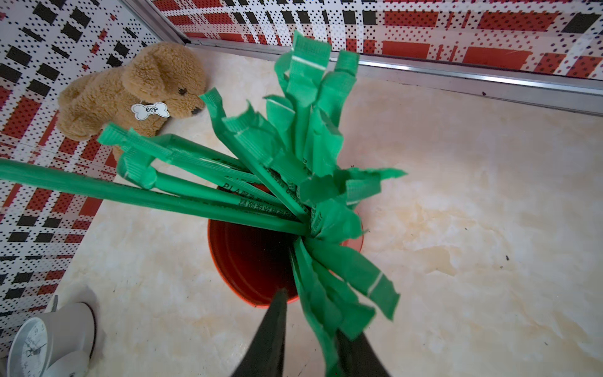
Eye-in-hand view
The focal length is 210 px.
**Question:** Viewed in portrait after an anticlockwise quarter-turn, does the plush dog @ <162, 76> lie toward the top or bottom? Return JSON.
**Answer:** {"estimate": "bottom"}

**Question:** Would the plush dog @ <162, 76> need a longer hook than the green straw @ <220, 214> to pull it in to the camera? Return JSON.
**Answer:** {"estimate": "yes"}

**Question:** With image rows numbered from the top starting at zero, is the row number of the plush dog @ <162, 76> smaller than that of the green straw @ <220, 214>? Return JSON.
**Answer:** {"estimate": "yes"}

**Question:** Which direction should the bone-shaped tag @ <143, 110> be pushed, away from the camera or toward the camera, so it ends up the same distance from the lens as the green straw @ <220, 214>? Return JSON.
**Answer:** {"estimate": "toward the camera"}

